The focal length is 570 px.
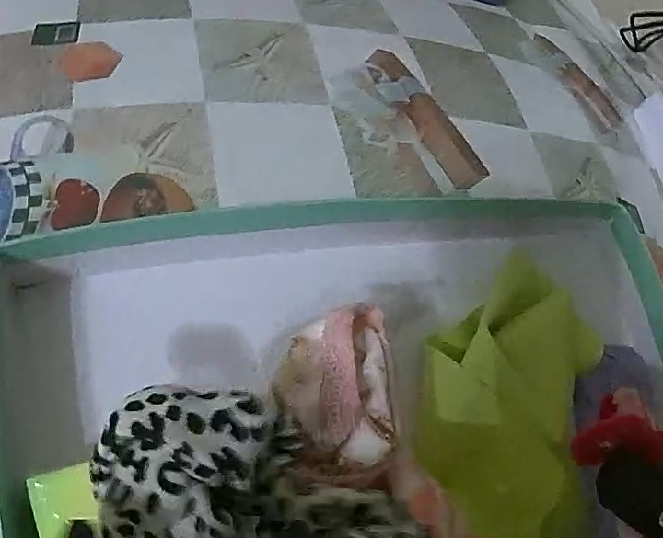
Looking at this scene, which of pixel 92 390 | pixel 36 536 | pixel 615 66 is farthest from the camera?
pixel 615 66

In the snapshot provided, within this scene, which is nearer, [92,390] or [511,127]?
[92,390]

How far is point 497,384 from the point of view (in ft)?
0.648

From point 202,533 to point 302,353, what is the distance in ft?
0.209

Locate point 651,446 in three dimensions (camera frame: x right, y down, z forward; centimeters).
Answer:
(11.2, 5.0, 16.3)

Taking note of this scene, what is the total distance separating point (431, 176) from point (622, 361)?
4.98 inches

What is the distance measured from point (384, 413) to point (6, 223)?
16.3 centimetres

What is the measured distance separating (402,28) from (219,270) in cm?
21.8

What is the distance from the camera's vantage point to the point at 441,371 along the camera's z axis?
0.200 metres

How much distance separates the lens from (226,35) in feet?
0.944

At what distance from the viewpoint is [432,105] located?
30.3 centimetres

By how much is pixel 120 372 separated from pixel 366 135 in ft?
0.542

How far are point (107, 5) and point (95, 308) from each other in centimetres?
19.5

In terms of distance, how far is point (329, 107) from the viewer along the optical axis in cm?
27.8

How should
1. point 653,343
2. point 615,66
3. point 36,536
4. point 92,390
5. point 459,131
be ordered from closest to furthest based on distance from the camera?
1. point 36,536
2. point 92,390
3. point 653,343
4. point 459,131
5. point 615,66

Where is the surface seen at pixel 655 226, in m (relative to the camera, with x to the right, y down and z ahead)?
(0.218, -0.039, 0.334)

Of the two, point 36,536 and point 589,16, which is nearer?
point 36,536

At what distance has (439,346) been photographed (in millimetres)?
213

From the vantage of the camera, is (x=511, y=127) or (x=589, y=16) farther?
(x=589, y=16)

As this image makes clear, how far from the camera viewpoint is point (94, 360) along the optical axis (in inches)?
7.22

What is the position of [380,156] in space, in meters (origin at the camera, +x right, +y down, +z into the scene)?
(0.025, -0.055, 0.271)

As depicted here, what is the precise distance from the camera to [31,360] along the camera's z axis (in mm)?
176

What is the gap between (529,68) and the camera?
362 mm
